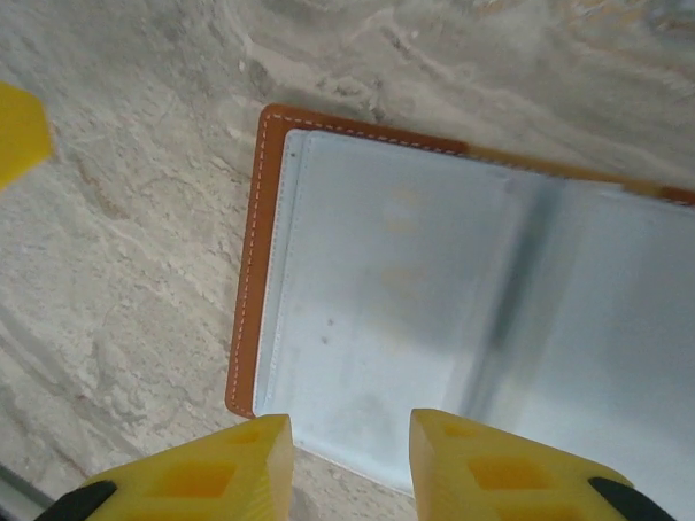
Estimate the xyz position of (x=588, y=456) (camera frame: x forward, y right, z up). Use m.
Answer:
(0.107, 0.058, -0.047)

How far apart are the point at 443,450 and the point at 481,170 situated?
7.0cm

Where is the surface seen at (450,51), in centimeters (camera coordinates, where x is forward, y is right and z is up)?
(11.1, 2.6, 5.2)

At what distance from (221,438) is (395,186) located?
0.08 m

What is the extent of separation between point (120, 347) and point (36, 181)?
7.7 centimetres

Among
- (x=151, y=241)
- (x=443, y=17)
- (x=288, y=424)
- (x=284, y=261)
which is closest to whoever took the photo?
(x=288, y=424)

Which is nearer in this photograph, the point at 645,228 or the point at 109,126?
the point at 645,228

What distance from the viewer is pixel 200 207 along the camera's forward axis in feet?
0.50

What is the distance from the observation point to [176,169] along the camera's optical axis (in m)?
0.15

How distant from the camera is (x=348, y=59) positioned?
12.2 centimetres

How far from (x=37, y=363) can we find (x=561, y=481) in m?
0.23

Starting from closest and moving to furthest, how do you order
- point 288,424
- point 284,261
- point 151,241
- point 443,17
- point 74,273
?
point 288,424 < point 443,17 < point 284,261 < point 151,241 < point 74,273

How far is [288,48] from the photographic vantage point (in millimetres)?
128

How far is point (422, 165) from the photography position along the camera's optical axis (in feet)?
0.39

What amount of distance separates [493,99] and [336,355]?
82 millimetres

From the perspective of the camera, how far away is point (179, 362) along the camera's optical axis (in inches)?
6.81

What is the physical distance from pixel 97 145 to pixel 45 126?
0.172ft

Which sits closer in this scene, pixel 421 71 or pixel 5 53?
pixel 421 71

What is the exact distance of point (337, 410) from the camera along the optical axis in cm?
13.8

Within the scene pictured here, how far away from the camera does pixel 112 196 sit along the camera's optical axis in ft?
0.55

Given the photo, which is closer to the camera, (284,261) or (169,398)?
(284,261)

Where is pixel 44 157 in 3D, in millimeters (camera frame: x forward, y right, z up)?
(116, -79, 27)

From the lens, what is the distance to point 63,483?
8.88 inches
